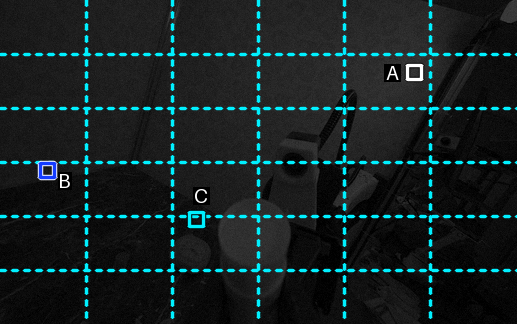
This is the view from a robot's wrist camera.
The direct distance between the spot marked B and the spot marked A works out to 122.1 cm.
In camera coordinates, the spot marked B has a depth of 55.4 cm.
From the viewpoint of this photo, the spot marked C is 66.6 cm away.
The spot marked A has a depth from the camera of 61.3 cm.
